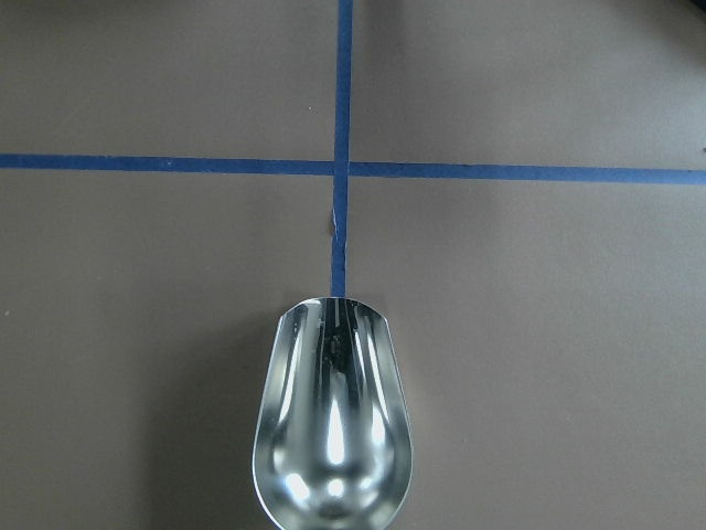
**Question:** How far off is the empty metal scoop seen at [332, 419] from the spot at pixel [130, 150]?
**Answer:** 8.9in

**Question:** what is distance of the spot at pixel [32, 30] to the camera
**Answer:** 13.8in

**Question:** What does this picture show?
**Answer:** It shows a shiny metal scoop over a grey-brown surface marked with crossing lines of blue tape.

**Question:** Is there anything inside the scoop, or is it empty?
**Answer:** It's empty.

**Question:** Guess how far the empty metal scoop seen at [332, 419] is from the lens.
**Answer:** 12.7in

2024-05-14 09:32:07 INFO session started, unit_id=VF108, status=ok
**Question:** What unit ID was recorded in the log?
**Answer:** VF108

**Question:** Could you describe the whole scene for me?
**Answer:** A shiny metal scoop is at the bottom of the view, above a plain grey-brown surface. Two strips of blue tape cross on the surface, one running left to right and the other running up and down toward the scoop. Small dark bits show at the right edge and in the top right corner.

